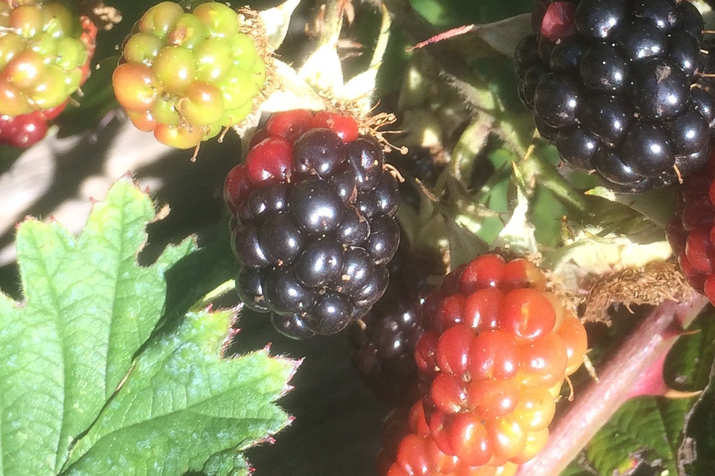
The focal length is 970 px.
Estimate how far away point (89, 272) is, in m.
0.10
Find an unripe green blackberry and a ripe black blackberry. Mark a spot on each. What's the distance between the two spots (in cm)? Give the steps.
Unripe green blackberry: at (191, 72), depth ≈ 8.9 cm
Ripe black blackberry: at (620, 75), depth ≈ 8.5 cm
Difference across the image ≈ 3.9 cm
Depth difference = 8.9 - 8.5 = 0.4 cm
Total distance = √(difference across the image² + depth difference²) = √(3.9² + 0.4²) = 3.9 cm
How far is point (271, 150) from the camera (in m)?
0.09
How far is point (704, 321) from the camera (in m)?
0.11
